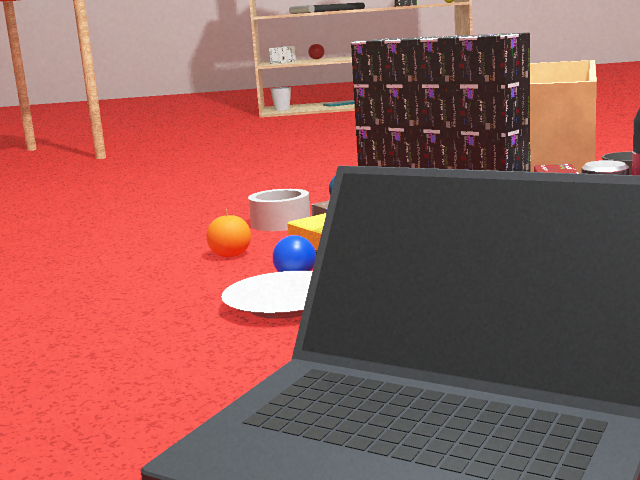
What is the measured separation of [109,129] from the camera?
284.3 centimetres

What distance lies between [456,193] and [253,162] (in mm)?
1248

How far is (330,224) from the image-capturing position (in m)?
0.817

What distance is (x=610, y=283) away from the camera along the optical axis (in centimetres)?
67.2

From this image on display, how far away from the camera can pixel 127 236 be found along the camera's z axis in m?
1.347

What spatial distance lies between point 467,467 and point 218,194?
1.121m

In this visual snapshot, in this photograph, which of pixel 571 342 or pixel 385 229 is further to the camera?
pixel 385 229

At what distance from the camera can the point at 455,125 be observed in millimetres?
934

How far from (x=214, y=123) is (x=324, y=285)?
6.839 feet

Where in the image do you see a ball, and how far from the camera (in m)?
(294, 254), 1.033 m

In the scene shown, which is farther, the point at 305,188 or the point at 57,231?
the point at 305,188

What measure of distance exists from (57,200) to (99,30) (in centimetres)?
260.3

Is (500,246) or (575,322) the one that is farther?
(500,246)

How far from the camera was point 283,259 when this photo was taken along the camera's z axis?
1.036 metres

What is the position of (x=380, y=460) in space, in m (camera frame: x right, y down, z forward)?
(0.044, 0.160, 0.596)

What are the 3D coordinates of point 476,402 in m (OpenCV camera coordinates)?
(0.128, 0.133, 0.671)

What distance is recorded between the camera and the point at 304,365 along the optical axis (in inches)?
30.26

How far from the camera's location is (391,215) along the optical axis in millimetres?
788
